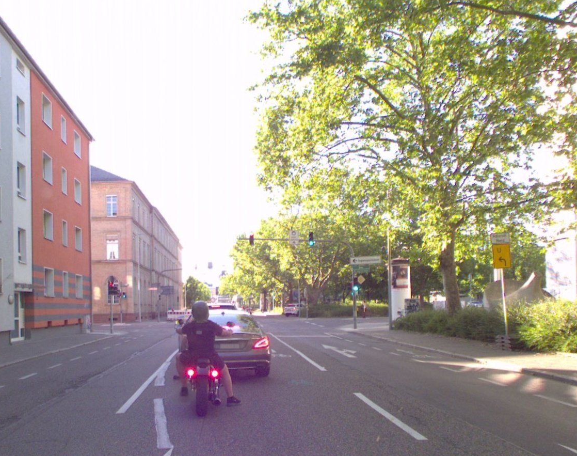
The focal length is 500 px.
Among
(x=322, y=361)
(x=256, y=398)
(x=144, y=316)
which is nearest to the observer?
(x=256, y=398)

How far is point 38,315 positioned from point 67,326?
4.59 m

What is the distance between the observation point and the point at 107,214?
47727 millimetres

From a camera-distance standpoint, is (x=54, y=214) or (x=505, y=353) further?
(x=54, y=214)

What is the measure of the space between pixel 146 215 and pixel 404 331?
131 feet

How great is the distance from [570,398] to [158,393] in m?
6.72

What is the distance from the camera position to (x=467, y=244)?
23.5 meters

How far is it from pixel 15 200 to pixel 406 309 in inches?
792

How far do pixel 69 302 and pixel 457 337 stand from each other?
19142 millimetres

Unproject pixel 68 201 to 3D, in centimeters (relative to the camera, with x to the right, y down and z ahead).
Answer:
(-1217, -147, 2646)

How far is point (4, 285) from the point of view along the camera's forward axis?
17.8 meters

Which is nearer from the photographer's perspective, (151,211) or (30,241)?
(30,241)

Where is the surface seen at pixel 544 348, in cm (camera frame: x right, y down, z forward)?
(686, 334, 1453)

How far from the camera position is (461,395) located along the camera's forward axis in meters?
8.60

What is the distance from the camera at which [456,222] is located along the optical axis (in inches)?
875

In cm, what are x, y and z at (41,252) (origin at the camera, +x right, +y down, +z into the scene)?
(-1156, 104, 2196)

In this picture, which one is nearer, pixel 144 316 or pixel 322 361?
pixel 322 361

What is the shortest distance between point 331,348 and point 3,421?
40.1ft

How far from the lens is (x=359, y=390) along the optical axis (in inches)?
344

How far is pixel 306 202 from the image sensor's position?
2458 cm

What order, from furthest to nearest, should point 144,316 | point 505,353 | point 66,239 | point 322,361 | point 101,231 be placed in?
point 144,316
point 101,231
point 66,239
point 505,353
point 322,361

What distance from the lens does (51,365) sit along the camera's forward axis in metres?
12.6

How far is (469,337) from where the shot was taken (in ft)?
62.2
